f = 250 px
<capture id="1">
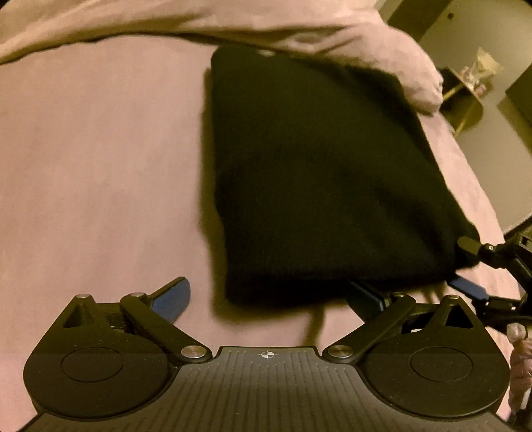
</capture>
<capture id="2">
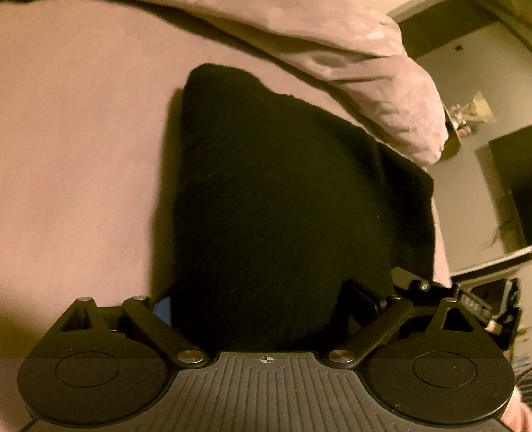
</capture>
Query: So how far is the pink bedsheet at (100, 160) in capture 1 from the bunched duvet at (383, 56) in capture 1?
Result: I'd say 0.56 m.
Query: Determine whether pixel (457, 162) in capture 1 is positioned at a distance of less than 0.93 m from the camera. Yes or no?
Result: yes
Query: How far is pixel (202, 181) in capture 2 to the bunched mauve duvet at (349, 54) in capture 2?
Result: Around 0.32 m, point to point.
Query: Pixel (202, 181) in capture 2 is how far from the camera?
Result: It's 0.14 m away.
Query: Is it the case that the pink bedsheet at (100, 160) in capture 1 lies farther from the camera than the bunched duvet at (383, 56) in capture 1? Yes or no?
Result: no
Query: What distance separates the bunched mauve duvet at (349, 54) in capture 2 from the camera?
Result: Roughly 0.30 m from the viewpoint.
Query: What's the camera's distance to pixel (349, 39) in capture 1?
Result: That's 0.40 m.
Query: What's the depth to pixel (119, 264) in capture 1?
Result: It's 0.15 m away.
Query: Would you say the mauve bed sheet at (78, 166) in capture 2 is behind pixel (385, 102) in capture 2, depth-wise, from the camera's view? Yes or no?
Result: no
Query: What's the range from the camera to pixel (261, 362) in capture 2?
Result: Somewhere near 0.06 m.
